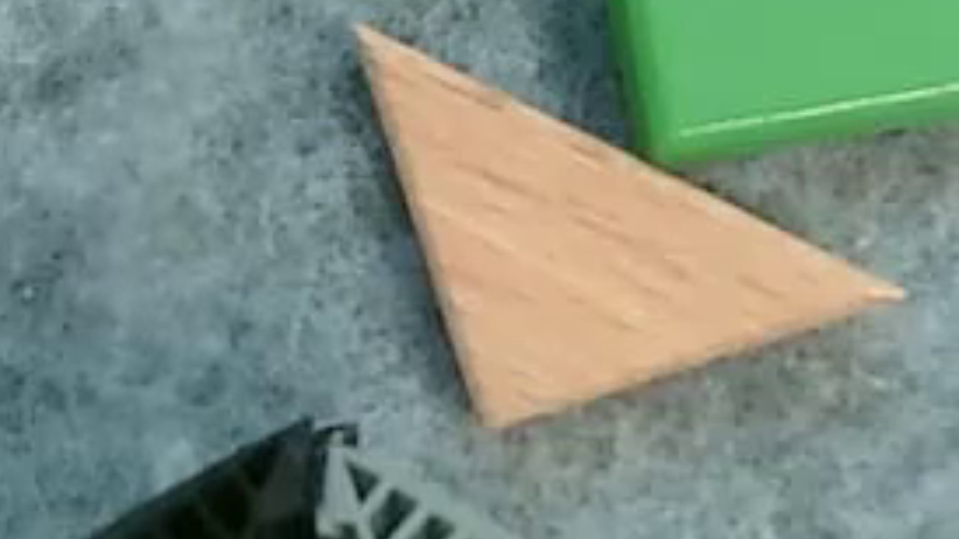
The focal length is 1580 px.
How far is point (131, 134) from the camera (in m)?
0.14
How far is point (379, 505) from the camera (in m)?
0.11
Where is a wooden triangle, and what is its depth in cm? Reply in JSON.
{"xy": [593, 274], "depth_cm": 12.6}
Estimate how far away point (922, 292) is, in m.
0.13
